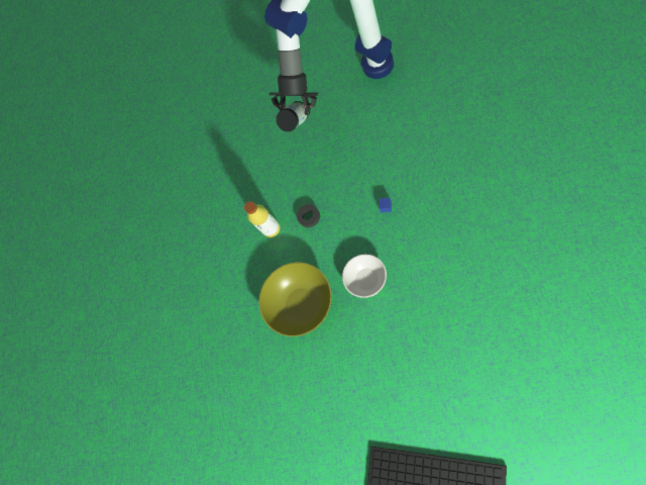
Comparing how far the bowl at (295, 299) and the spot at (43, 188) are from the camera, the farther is the spot at (43, 188).
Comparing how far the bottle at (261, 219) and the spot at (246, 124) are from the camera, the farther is the spot at (246, 124).
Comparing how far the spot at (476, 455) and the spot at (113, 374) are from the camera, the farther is the spot at (113, 374).
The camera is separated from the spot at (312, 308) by 143 cm.
